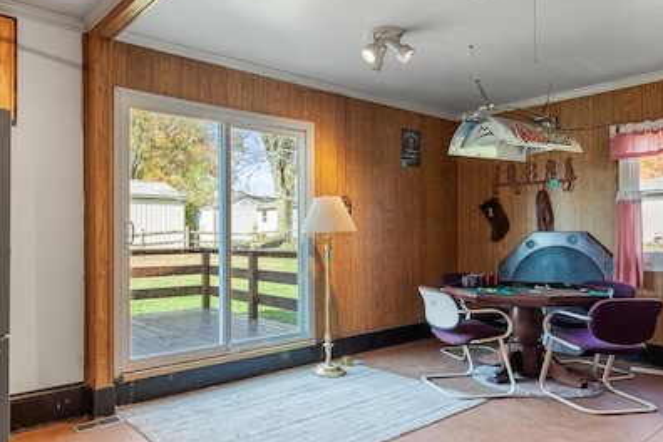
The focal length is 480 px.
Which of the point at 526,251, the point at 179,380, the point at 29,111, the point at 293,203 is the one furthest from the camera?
the point at 526,251

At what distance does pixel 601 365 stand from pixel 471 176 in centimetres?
257

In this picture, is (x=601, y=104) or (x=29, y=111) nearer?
(x=29, y=111)

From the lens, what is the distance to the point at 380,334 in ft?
17.0

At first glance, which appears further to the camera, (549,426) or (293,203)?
(293,203)

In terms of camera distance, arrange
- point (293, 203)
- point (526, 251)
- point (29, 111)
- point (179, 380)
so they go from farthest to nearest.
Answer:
point (526, 251)
point (293, 203)
point (179, 380)
point (29, 111)

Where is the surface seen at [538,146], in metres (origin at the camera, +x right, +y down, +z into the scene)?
(1.44, -0.51, 3.54)

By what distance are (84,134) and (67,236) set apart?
0.73m

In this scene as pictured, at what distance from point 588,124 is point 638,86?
513 millimetres

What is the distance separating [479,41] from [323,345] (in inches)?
115

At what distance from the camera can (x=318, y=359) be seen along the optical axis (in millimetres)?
4596

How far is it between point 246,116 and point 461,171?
10.4 feet

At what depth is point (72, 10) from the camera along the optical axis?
3103mm

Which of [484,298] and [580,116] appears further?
[580,116]

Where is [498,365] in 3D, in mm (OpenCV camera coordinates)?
(1518, 1349, 4466)

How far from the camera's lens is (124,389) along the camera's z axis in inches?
129

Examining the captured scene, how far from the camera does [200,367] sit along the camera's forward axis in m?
3.70

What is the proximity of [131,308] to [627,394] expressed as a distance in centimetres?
383

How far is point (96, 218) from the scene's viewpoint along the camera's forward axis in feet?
10.4

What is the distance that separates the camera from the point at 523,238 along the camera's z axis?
561 centimetres

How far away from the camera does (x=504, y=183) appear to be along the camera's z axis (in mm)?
5810

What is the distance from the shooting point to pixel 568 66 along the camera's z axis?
4.52m

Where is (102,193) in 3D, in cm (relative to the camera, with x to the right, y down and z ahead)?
(-159, -19, 320)
